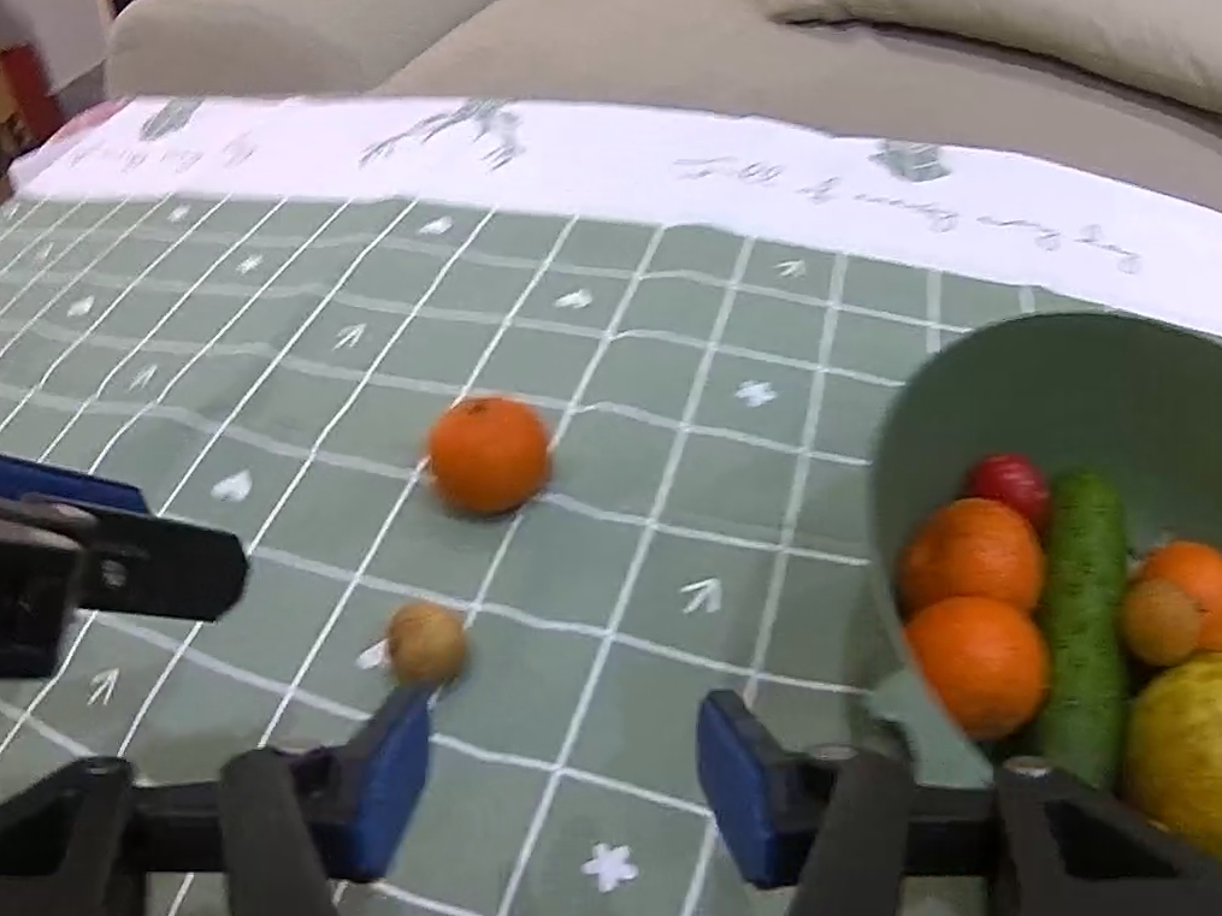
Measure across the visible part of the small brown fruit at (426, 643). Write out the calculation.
True size ≈ 2.6 cm
Opposite edges: (383, 643), (468, 643)
Size in the image = 468 - 383 = 85 px
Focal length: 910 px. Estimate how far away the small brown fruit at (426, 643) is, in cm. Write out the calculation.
Depth = focal length × true size / size in the image = 910 × 2.6 / 85 = 27.8 cm
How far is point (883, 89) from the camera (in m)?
0.563
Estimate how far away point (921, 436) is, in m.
0.250
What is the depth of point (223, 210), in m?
0.525
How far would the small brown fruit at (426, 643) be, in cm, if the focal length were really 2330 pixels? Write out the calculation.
Depth = focal length × true size / size in the image = 2330 × 2.6 / 85 = 71.3 cm
